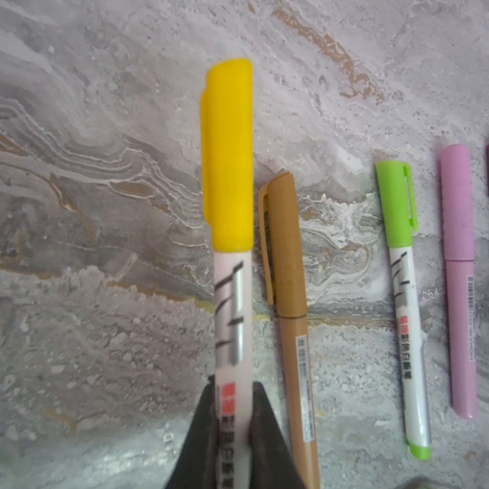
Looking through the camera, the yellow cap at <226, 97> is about 6 centimetres away.
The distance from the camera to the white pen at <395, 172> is 14 centimetres.
